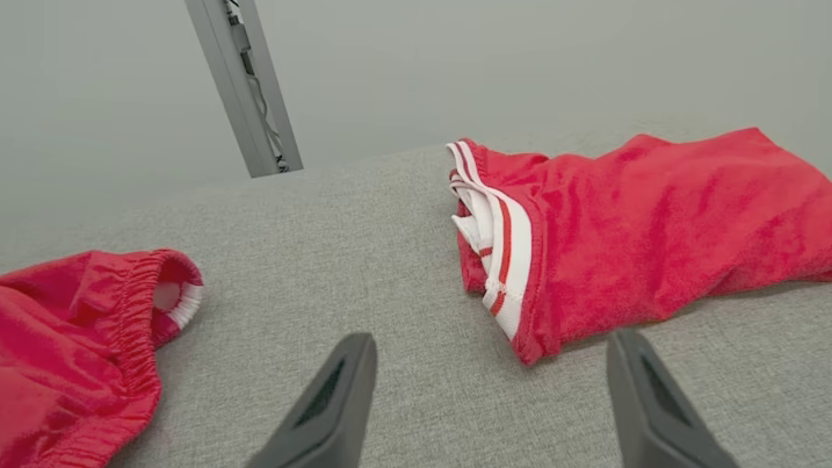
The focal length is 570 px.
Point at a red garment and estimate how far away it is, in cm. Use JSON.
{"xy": [630, 232], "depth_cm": 26.2}
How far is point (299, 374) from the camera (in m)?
0.240
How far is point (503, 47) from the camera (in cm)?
71.6
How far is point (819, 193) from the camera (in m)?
0.293
